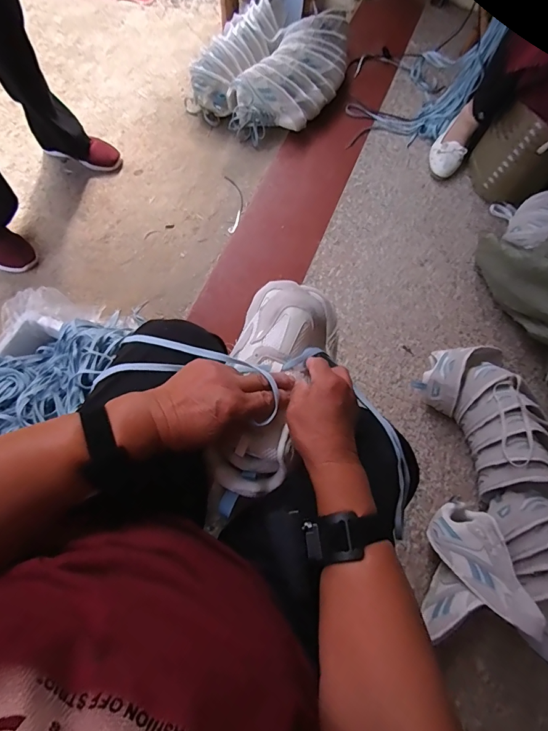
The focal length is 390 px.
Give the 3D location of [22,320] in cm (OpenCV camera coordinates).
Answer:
(-49.7, -8.9, 76.8)

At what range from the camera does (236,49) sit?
41.59 inches

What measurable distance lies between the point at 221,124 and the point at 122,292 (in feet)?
1.943

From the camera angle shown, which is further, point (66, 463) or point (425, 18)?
point (425, 18)

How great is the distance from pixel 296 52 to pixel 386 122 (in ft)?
1.046

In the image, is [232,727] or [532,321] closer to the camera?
[232,727]

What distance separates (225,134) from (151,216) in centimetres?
34.3

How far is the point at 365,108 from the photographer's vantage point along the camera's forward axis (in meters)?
1.136

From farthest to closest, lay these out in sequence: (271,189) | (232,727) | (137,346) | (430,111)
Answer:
(430,111), (271,189), (137,346), (232,727)

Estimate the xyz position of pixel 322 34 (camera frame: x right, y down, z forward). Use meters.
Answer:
(0.134, -0.919, 1.050)

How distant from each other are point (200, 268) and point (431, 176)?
718 millimetres

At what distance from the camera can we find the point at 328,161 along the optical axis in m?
1.074

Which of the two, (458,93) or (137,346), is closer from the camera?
(137,346)

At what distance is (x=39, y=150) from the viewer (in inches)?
43.43

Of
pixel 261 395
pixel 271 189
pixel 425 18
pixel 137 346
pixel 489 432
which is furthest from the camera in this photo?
pixel 425 18

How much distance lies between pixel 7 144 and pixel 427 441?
1417mm

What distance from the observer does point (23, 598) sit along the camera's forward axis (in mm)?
244

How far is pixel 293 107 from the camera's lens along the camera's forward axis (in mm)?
1014

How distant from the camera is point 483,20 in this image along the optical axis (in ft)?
3.558

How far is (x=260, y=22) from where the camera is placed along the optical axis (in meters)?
1.058

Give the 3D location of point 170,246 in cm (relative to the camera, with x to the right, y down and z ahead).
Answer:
(-26.9, -30.9, 100.0)

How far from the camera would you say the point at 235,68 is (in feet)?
3.522

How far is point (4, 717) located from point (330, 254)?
3.182ft
